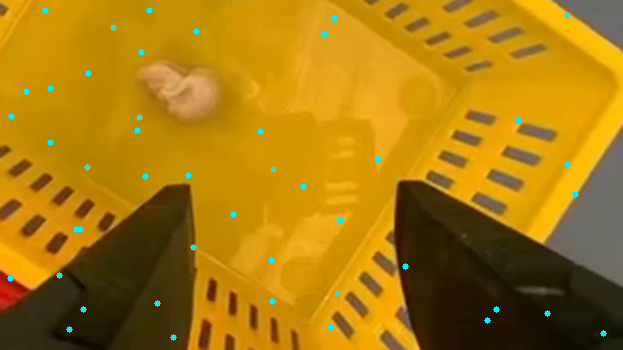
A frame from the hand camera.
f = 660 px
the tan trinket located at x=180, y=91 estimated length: 21 millimetres
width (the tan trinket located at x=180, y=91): 15 millimetres
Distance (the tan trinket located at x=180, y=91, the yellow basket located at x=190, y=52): 17 millimetres
